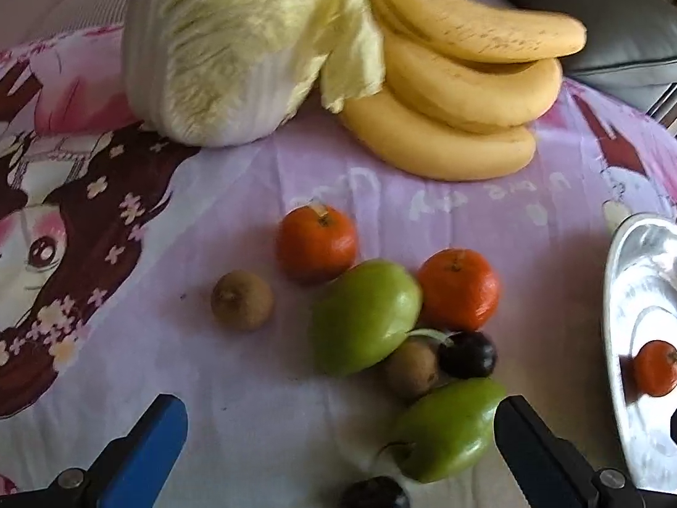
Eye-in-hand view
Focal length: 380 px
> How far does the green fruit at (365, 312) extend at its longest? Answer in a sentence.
End to end, the green fruit at (365, 312) spans about 5.3 cm.
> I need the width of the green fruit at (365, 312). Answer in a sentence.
The breadth of the green fruit at (365, 312) is about 3.7 cm.
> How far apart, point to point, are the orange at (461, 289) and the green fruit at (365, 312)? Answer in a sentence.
The distance from the orange at (461, 289) to the green fruit at (365, 312) is 4.7 cm.
